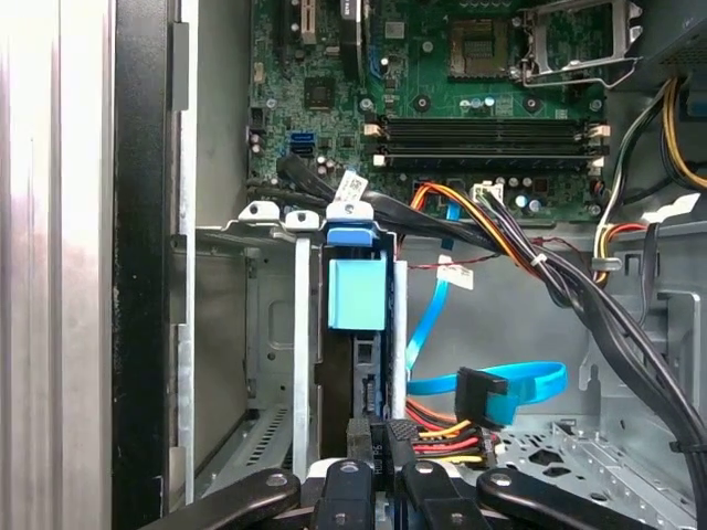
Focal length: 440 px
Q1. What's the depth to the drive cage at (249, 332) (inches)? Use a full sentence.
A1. The distance from the camera to the drive cage at (249, 332) is 12.6 inches.

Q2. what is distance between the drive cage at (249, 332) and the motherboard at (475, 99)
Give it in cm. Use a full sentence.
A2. Between the drive cage at (249, 332) and the motherboard at (475, 99), the distance is 22.6 centimeters.

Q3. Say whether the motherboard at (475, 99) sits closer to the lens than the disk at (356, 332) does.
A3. no

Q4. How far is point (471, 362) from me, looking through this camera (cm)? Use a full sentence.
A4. Point (471, 362) lies at roughly 32.0 centimeters from the camera.

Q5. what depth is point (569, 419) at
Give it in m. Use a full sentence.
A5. Point (569, 419) is at a depth of 0.314 meters.

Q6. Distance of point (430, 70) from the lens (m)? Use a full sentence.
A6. From the lens, point (430, 70) is about 0.302 meters away.

